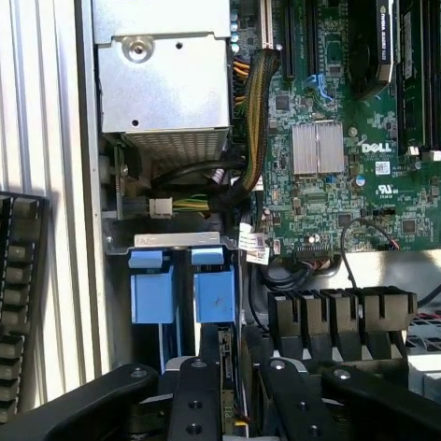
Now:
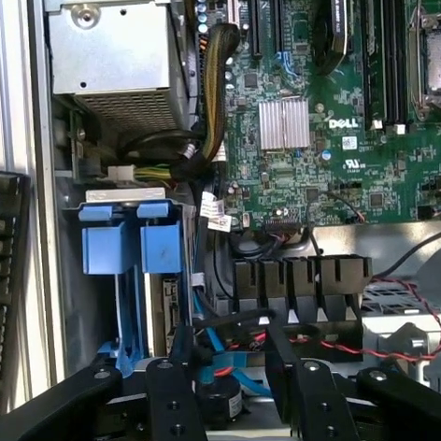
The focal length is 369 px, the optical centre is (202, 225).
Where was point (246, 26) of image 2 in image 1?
[279, 47]
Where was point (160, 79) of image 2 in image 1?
[218, 119]
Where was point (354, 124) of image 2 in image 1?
[388, 149]
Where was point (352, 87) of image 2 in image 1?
[386, 111]
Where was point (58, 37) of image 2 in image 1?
[108, 72]
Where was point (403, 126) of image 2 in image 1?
[439, 153]
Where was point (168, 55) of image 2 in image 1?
[227, 93]
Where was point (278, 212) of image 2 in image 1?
[311, 239]
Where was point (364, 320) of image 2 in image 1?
[410, 358]
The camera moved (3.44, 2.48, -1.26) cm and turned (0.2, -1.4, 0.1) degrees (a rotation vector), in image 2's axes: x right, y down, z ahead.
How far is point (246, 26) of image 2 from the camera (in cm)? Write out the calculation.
In image 1: (279, 47)
Lens distortion: small
Without the rotation = (279, 47) rotated by (-0.2, 1.4, -0.1) degrees = (288, 47)
Parallax in x = 288 − 246 = 42 px
Pixels from centre = 288 − 202 = 86 px
Depth = (focal length × move right − pixels from centre × move ahead) / parallax = (369 × 3.44 − 86 × (-1.26)) / 42 = (1269.36 − (-108.36)) / 42 = 1377.72 / 42 = 32.8 cm
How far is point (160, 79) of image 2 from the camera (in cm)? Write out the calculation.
In image 1: (218, 119)
Lens distortion: small
Without the rotation = (218, 119) rotated by (-0.2, 1.4, -0.1) degrees = (227, 120)
Parallax in x = 227 − 160 = 67 px
Pixels from centre = 227 − 202 = 25 px
Depth = (focal length × move right − pixels from centre × move ahead) / parallax = (369 × 3.44 − 25 × (-1.26)) / 67 = (1269.36 − (-31.5)) / 67 = 1300.86 / 67 = 19.4 cm
